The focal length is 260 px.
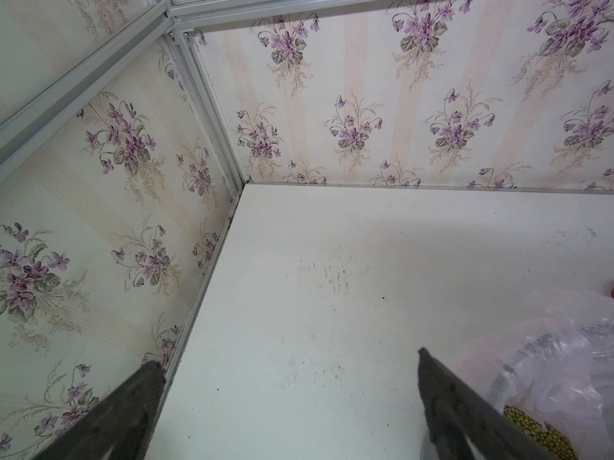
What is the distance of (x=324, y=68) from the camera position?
503 millimetres

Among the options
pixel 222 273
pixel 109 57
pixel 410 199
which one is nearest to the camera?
pixel 109 57

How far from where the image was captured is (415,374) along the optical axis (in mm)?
428

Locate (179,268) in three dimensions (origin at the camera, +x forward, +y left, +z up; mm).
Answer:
(547, 278, -79)

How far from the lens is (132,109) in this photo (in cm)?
40.3

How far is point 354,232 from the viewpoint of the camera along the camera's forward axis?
59.3 centimetres

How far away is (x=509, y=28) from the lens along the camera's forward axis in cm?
42.6

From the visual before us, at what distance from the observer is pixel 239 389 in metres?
0.44

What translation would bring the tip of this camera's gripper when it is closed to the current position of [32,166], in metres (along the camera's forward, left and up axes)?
(0.183, 0.312, 0.118)

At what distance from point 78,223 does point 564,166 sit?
2.960ft

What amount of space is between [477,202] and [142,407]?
26.86 inches

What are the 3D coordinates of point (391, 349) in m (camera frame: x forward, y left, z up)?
(0.451, -0.141, -0.190)

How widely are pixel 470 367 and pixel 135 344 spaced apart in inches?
19.69

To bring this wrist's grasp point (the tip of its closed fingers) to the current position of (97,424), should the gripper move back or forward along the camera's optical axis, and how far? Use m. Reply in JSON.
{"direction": "back", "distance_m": 0.032}

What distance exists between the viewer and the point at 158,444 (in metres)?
0.41

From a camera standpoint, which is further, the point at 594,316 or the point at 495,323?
the point at 495,323

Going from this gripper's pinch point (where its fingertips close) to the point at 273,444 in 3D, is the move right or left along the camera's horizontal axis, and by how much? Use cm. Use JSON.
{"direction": "left", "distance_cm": 4.7}

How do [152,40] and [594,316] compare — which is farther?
[152,40]

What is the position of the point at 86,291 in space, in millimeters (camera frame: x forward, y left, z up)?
(351, 316, -82)

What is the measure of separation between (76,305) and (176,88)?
399mm

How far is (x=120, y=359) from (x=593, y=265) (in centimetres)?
83.8

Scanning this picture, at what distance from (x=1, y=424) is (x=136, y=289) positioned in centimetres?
20.4

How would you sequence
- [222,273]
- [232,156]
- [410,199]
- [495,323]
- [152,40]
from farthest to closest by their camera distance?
[232,156] → [410,199] → [222,273] → [495,323] → [152,40]

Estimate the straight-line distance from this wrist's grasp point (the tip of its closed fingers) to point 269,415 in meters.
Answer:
0.40

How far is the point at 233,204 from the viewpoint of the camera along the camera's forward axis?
0.75m

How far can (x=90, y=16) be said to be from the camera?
325mm
